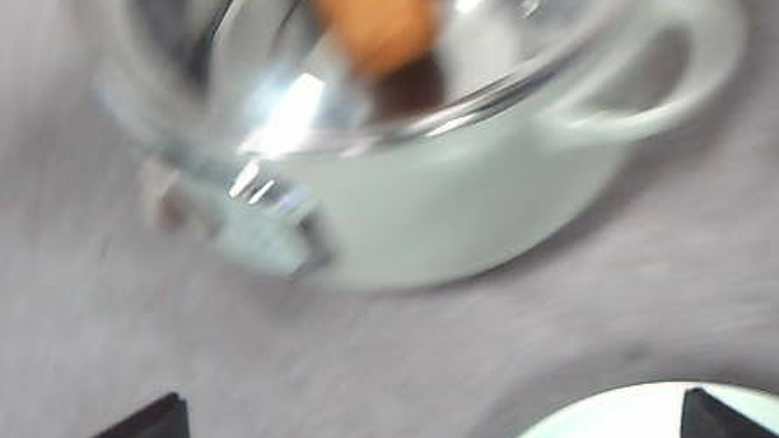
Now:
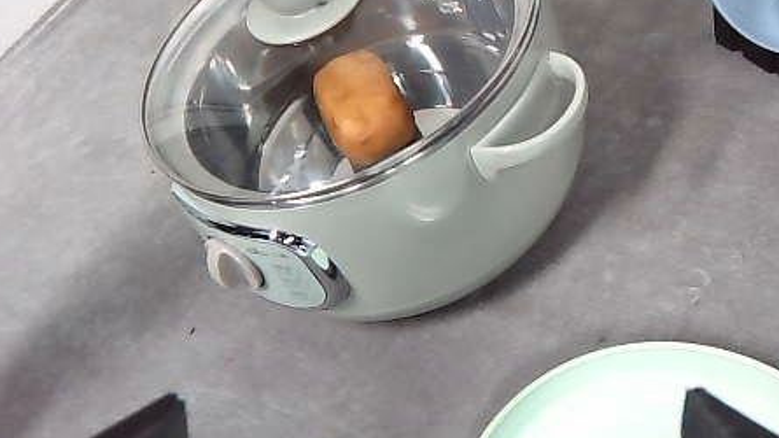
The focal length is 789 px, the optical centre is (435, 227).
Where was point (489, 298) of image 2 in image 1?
[496, 276]
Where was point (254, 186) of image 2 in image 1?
[203, 77]
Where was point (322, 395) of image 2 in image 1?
[273, 367]
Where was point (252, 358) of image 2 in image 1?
[182, 301]
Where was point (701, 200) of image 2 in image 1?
[775, 191]
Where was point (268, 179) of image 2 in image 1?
[222, 69]
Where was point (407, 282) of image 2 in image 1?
[409, 260]
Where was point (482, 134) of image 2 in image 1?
[560, 94]
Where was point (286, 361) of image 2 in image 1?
[227, 314]
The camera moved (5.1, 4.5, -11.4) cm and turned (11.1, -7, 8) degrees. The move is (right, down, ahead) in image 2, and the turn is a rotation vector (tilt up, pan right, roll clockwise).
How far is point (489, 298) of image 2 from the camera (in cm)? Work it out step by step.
Same point in image 1: (496, 276)
Lens distortion: small
Without the rotation = (496, 276) rotated by (-11.1, 7, -8) degrees = (615, 419)
Parallax in x = 615 − 489 = 126 px
Pixels from centre = 615 − 435 = 180 px
Depth = (focal length × move right − pixels from centre × move ahead) ÷ parallax = (789 × 5.1 − 180 × (-11.4)) ÷ 126 = (4023.9 − (-2052)) ÷ 126 = 6075.9 ÷ 126 = 48.2 cm
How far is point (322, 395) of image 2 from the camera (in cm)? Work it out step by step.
Same point in image 1: (273, 367)
Lens distortion: small
Without the rotation = (273, 367) rotated by (-11.1, 7, -8) degrees = (398, 544)
Parallax in y = 544 − 395 = 149 px
Pixels from centre = 544 − 227 = 317 px
Depth = (focal length × move down − pixels from centre × move ahead) ÷ parallax = (789 × 4.5 − 317 × (-11.4)) ÷ 149 = (3550.5 − (-3613.8)) ÷ 149 = 7164.3 ÷ 149 = 48.1 cm
